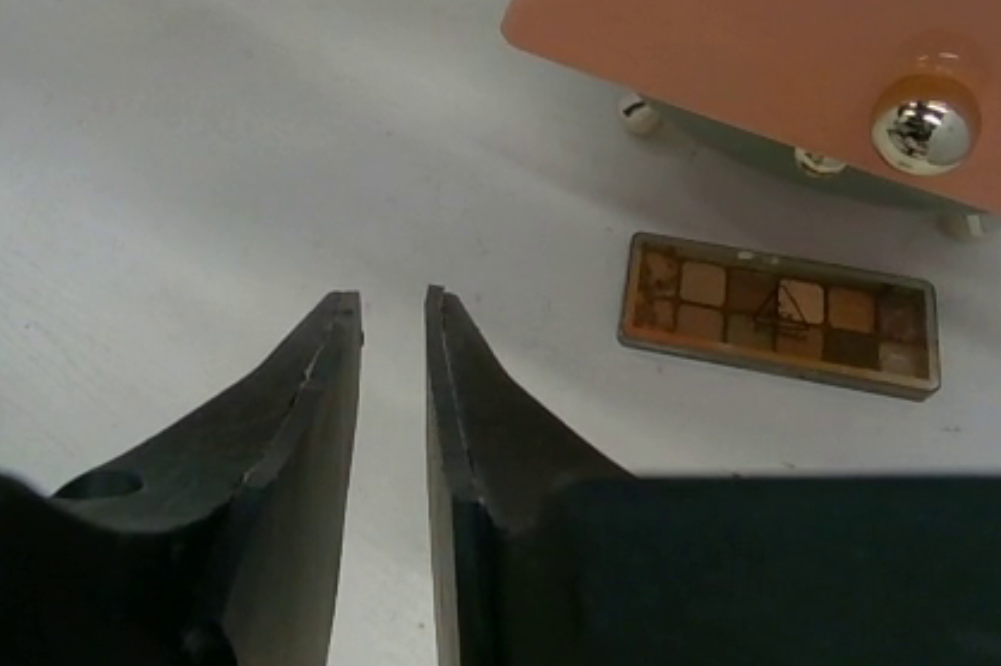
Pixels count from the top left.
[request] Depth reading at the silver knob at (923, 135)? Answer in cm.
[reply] 20.8 cm
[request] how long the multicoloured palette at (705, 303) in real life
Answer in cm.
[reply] 12.8 cm
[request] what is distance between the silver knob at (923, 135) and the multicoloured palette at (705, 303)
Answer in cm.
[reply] 20.1 cm
